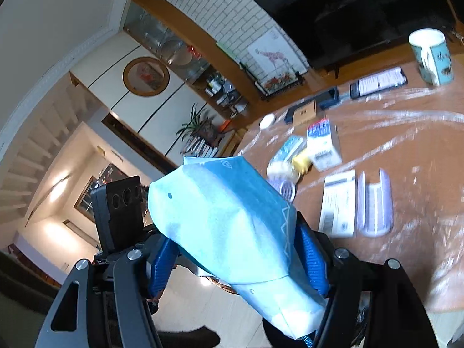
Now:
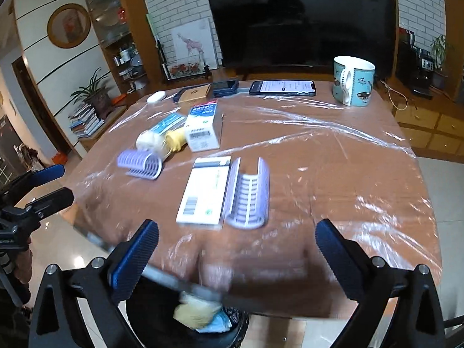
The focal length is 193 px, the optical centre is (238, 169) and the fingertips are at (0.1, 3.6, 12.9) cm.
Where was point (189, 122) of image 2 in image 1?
[309, 144]
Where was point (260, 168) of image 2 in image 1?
[382, 179]
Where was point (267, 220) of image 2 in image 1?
[392, 225]
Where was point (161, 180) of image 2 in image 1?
[297, 202]
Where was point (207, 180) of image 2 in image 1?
[339, 196]
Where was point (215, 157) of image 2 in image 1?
[340, 174]
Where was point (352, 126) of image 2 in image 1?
[447, 109]
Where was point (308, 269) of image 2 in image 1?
[423, 266]
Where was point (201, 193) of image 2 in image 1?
[336, 210]
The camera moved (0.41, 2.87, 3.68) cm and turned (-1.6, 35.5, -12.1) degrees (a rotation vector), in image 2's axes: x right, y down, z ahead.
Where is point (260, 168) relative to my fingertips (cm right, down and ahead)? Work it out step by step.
In image 1: (382, 179)
Lens distortion: too large to triangulate
Estimated depth ≈ 24.0 cm
Right of the camera = (x − centre x) × depth ÷ focal length = (260 − 238) × 24.0 ÷ 193 = 2.7 cm
Down from the camera = (y − centre y) × depth ÷ focal length = (168 − 169) × 24.0 ÷ 193 = -0.1 cm
From the fingertips = (right, down, depth) − fingertips = (2.7, -0.1, 24.0) − (0.1, 3.6, 12.9) = (2.6, -3.7, 11.1) cm
Between the fingers? no
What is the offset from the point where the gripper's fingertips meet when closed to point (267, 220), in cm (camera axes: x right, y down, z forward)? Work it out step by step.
In image 1: (392, 225)
Lens distortion: too large to triangulate
Estimated depth ≈ 19.7 cm
Right of the camera ≈ 3.0 cm
Down from the camera ≈ 5.4 cm
From the fingertips = (right, down, depth) − fingertips = (3.0, 5.4, 19.7) − (0.1, 3.6, 12.9) = (2.9, 1.8, 6.8) cm
Between the fingers? no
